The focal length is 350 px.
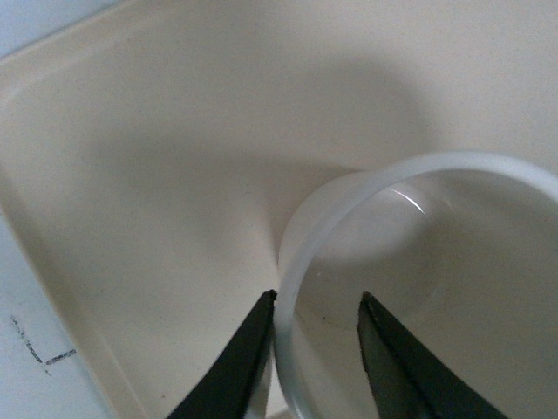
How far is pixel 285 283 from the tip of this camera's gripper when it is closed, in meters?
0.02

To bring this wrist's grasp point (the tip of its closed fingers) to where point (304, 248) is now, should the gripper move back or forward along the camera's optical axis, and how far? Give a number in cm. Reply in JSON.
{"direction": "back", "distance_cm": 1.7}

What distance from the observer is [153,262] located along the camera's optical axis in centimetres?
16.3

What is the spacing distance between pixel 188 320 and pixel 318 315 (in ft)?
0.20

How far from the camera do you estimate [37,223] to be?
0.16 metres

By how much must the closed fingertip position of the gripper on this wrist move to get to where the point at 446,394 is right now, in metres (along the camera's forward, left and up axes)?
(-0.039, -0.022, -0.012)

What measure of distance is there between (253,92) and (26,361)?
0.545 ft

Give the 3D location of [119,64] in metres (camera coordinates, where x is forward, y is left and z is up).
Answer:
(0.157, 0.073, 0.068)

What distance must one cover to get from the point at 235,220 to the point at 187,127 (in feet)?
0.16

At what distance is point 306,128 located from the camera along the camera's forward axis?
0.16m

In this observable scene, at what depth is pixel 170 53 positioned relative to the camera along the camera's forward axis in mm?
158

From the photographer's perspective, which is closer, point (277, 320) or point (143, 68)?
point (277, 320)

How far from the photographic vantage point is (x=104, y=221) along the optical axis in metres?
0.16

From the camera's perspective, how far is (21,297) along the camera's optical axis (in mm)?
161

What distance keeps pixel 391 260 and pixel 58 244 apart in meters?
0.16

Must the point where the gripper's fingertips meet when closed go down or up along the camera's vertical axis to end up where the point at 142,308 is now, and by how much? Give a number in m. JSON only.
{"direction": "down", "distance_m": 0.023}

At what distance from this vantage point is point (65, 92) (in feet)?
0.51

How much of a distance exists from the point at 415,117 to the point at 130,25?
0.451ft

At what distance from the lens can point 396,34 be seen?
0.16 metres

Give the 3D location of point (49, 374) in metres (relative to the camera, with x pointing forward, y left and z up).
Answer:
(0.165, 0.110, -0.077)

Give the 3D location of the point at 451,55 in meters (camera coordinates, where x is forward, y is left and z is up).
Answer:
(0.164, -0.082, 0.076)

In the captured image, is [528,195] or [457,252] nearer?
[528,195]

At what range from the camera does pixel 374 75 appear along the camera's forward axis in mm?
163

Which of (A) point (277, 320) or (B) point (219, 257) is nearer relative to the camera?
(A) point (277, 320)
